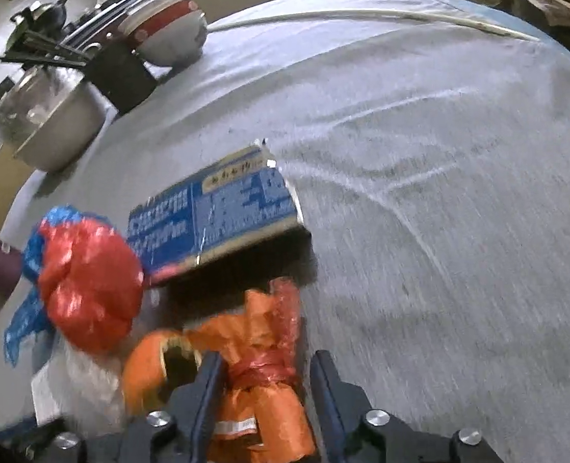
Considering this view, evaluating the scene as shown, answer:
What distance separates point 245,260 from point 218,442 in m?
0.094

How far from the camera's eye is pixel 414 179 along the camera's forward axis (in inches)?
6.15

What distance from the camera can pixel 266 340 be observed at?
0.109 metres

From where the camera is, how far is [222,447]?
88 mm

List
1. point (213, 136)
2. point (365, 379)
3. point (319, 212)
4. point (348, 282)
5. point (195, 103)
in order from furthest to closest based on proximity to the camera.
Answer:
point (195, 103) > point (213, 136) > point (319, 212) > point (348, 282) > point (365, 379)

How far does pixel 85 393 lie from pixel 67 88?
411 mm

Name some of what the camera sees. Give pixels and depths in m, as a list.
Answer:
- metal bowl (55,122): 0.320 m
- dark cup (122,76): 0.349 m
- blue printed carton (213,213): 0.138 m
- red-and-white bowl (167,30): 0.333 m

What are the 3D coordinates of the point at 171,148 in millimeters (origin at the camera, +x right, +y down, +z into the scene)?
(-100, -77, 263)

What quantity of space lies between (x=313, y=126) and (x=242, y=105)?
3.33 inches

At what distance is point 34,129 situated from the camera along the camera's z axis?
0.307 meters

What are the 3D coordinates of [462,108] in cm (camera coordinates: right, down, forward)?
(11.8, -8.5, 17.4)

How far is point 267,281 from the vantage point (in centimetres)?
15.2

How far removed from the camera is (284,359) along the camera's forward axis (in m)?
0.105

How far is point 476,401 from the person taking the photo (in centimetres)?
9.1

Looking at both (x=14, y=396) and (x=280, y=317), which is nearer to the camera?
(x=280, y=317)

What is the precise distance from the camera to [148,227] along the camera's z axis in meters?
0.151

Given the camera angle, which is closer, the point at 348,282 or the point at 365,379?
the point at 365,379

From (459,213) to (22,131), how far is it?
0.492 metres
